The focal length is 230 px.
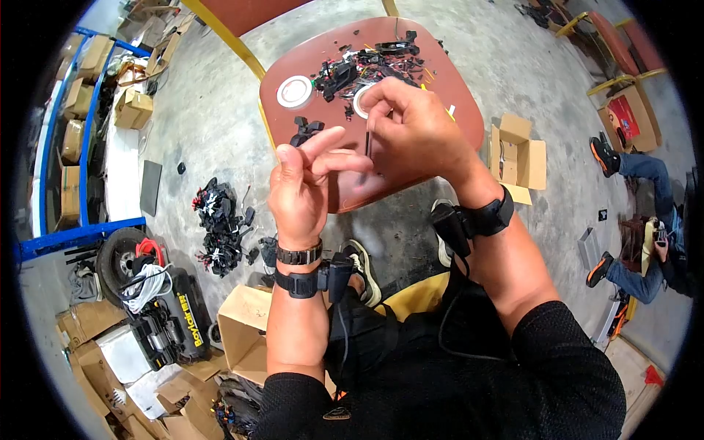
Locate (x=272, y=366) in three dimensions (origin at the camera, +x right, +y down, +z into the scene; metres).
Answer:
(-0.132, 0.219, 0.277)

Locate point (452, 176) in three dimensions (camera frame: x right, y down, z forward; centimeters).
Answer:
(9.8, -4.8, 21.5)

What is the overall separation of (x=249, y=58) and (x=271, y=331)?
0.569 meters

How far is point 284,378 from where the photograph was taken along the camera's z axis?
0.810 feet

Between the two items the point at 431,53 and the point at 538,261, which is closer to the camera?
the point at 538,261

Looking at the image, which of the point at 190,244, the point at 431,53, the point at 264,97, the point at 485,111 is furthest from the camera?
the point at 190,244

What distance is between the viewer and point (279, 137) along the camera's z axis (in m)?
0.393

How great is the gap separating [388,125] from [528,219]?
0.879 meters

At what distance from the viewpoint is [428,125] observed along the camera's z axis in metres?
0.192

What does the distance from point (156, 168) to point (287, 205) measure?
140.7 centimetres

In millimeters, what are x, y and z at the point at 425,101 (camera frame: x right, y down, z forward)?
(65, -118, 186)

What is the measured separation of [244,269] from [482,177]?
98.6 centimetres

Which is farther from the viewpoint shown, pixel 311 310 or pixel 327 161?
pixel 311 310

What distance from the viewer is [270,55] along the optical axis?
819mm

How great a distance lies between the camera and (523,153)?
67.3 centimetres

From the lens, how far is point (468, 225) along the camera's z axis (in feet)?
0.781

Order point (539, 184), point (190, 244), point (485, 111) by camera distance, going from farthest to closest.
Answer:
point (190, 244) > point (485, 111) > point (539, 184)

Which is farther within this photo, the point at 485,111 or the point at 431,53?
the point at 485,111

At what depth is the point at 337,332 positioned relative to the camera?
1.197 feet

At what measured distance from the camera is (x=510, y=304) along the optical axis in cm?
23.3

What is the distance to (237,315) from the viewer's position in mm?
634

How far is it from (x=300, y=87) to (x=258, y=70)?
0.184 meters

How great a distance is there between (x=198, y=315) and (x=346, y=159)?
4.009 feet
